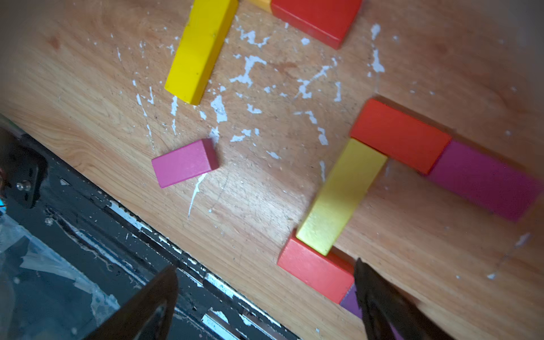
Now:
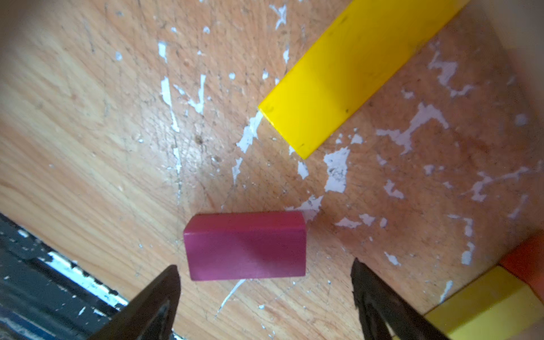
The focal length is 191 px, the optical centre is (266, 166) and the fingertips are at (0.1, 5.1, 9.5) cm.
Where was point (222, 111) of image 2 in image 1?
[161, 99]
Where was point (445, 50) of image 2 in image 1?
[245, 28]
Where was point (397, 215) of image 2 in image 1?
[262, 124]
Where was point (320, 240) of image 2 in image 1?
[226, 154]
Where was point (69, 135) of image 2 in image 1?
[109, 133]
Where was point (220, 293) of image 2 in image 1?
[186, 205]
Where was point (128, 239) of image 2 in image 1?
[137, 180]
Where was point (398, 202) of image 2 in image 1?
[259, 115]
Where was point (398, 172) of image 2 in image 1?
[251, 98]
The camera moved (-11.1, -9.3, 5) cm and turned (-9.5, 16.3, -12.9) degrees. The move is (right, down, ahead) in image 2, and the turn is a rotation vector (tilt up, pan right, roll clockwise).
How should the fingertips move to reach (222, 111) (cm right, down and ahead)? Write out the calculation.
Match in image 1: (161, 99)
Lens distortion: small
With the camera's turn undone = (161, 99) rotated by (9.5, -16.3, 12.9) degrees = (88, 1)
Parallax in x = 88 - 222 = -134 px
Pixels from centre = 88 - 266 = -178 px
Depth = (focal length * move right - pixels from centre * move ahead) / parallax = (191 * (-11.1) - (-178) * 5) / (-134) = (-2120.1 - (-890)) / (-134) = -1230.1 / (-134) = 9.2 cm
Right of the camera = (x - centre x) * depth / focal length = (222 - 266) * 9.2 / 191 = -2.1 cm
Down from the camera = (y - centre y) * depth / focal length = (111 - 166) * 9.2 / 191 = -2.6 cm
From the fingertips = (right, down, depth) - fingertips = (-2.1, -2.6, 9.2) - (0.1, 5.1, 9.5) = (-2.2, -7.7, -0.3) cm
Between the fingers? no
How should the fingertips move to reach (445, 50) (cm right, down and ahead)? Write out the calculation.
Match in image 1: (245, 28)
Lens distortion: small
With the camera's turn undone = (245, 28) rotated by (9.5, -16.3, 12.9) degrees = (223, -46)
Parallax in x = 223 - 445 = -222 px
Pixels from centre = 223 - 266 = -43 px
Depth = (focal length * move right - pixels from centre * move ahead) / parallax = (191 * (-11.1) - (-43) * 5) / (-222) = (-2120.1 - (-215)) / (-222) = -1905.1 / (-222) = 8.6 cm
Right of the camera ≈ 8.1 cm
Down from the camera ≈ -4.9 cm
From the fingertips = (right, down, depth) - fingertips = (8.1, -4.9, 8.6) - (0.1, 5.1, 9.5) = (8.0, -10.0, -0.9) cm
Between the fingers? no
